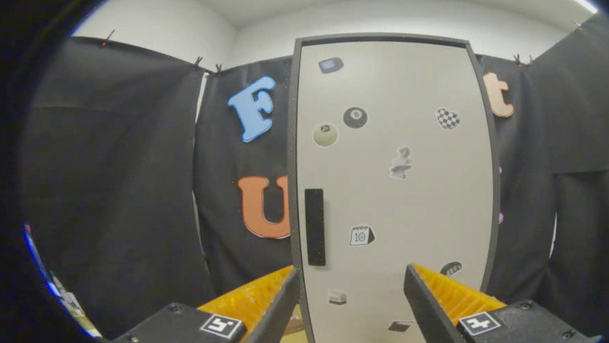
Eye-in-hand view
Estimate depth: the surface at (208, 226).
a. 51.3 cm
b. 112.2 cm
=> b. 112.2 cm
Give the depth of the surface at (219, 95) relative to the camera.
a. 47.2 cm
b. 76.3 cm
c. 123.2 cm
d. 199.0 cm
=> c. 123.2 cm
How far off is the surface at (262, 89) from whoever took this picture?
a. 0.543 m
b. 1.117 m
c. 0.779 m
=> b. 1.117 m
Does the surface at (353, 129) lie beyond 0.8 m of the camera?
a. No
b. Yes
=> a. No
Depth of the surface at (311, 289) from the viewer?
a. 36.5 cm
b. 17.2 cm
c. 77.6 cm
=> a. 36.5 cm
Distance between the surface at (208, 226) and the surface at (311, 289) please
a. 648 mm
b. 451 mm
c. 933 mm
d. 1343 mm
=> c. 933 mm
